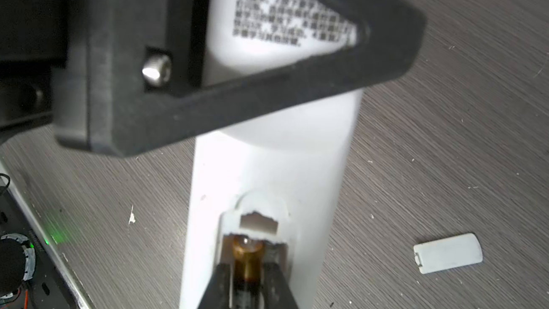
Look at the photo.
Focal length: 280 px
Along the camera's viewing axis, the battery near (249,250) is 89 mm out.
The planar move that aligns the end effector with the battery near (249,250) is 1 mm to the right and 12 mm up.
